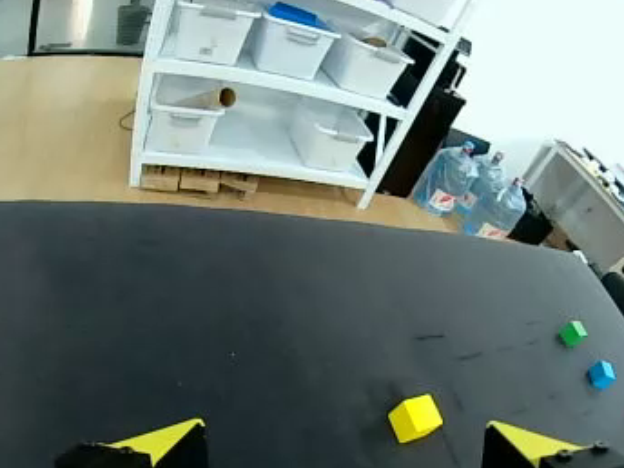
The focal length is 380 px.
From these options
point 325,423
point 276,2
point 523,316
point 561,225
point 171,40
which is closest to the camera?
point 325,423

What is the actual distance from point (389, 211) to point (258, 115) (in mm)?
844

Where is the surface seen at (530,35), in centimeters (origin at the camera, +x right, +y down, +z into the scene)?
(129.6, -129.4, 185.8)

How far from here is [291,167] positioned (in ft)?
5.47

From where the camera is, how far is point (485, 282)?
519mm

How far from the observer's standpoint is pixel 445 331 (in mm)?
410

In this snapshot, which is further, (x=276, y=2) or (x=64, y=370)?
(x=276, y=2)

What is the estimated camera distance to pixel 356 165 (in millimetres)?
1884

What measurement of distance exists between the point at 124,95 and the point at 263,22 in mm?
1266

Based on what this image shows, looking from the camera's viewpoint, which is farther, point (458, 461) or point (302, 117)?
point (302, 117)

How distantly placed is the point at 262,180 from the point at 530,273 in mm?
1382

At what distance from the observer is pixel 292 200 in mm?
1760

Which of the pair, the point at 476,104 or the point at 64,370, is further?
the point at 476,104

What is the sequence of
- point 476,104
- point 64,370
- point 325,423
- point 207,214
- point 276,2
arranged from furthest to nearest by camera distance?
point 476,104
point 276,2
point 207,214
point 325,423
point 64,370

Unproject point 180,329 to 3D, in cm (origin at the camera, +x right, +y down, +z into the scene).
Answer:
(-11.1, 7.6, 29.9)

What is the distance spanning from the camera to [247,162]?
62.07 inches

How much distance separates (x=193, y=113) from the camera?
1.36 m

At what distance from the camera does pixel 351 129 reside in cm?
171.2

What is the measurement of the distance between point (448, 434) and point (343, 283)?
0.19 meters

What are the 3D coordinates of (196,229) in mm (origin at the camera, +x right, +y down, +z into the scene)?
(-122, -7, 393)

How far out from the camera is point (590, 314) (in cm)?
58.9

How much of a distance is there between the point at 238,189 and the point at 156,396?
143.9 centimetres

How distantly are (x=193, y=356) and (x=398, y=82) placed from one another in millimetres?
1721
